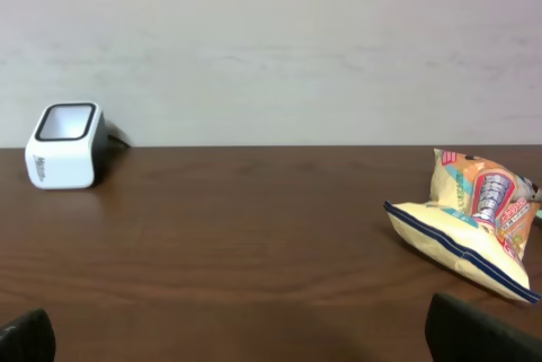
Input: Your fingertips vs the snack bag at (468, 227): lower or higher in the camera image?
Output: lower
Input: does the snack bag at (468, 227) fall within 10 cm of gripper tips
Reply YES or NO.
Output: NO
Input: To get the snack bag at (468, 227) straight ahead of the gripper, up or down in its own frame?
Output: down
